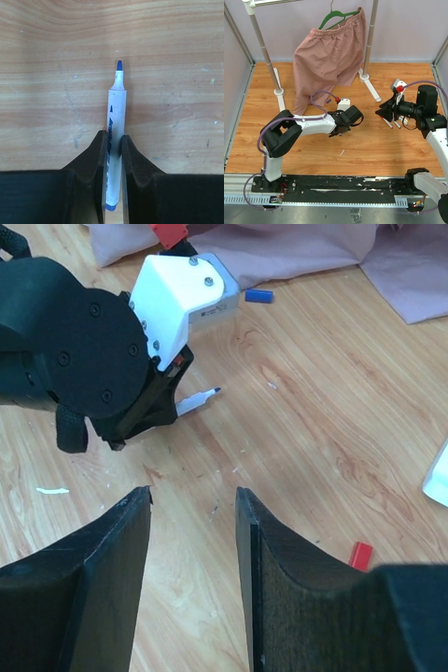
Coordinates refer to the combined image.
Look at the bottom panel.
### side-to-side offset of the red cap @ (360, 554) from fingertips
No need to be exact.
right by 13 cm

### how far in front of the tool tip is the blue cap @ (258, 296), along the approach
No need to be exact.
33 cm

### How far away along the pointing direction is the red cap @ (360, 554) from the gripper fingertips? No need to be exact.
6 cm

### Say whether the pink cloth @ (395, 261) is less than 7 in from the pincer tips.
no

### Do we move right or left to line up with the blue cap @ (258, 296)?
right

